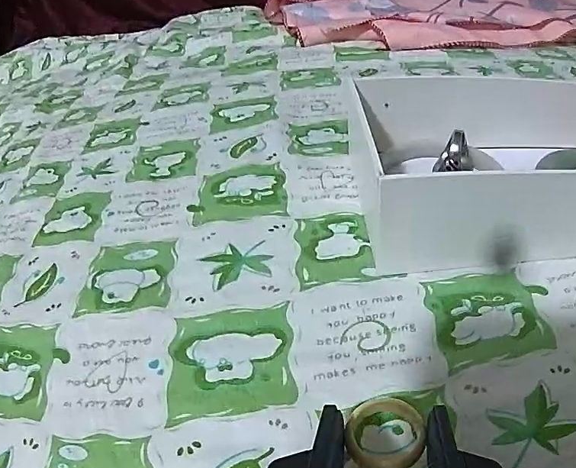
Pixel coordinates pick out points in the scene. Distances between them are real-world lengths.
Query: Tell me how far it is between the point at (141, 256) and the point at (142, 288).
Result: The distance is about 0.022 metres.
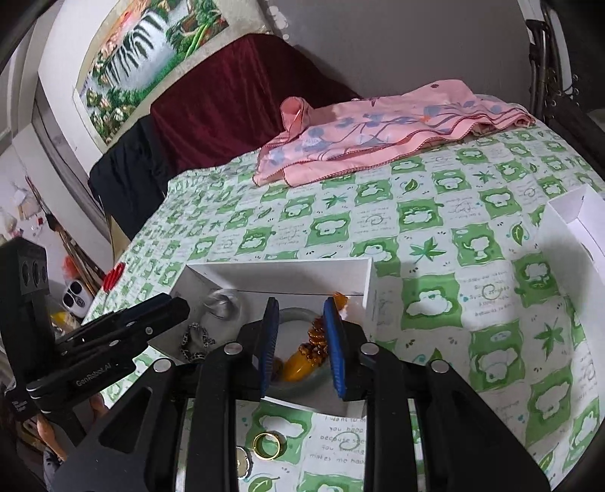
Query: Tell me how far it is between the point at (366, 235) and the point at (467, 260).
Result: The distance is about 0.097 metres.
